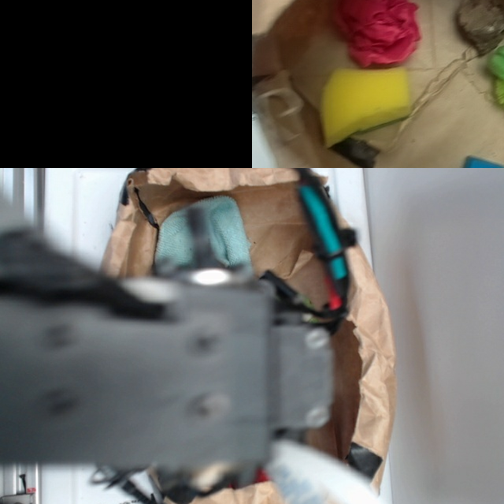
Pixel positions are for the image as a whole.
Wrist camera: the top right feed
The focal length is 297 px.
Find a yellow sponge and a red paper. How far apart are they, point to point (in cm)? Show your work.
Yellow sponge: pixel (365, 101), depth ≈ 18.1 cm
Red paper: pixel (378, 20), depth ≈ 17.7 cm
Difference in the image plane ≈ 5.0 cm
Depth difference = 18.1 − 17.7 = 0.4 cm
Total distance = √(difference in the image plane² + depth difference²) = √(5.0² + 0.4²) = 5.0 cm
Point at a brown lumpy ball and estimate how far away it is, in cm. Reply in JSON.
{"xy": [486, 20], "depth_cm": 18.3}
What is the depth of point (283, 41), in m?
0.204
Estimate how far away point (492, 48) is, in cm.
20.6
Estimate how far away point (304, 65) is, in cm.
21.2
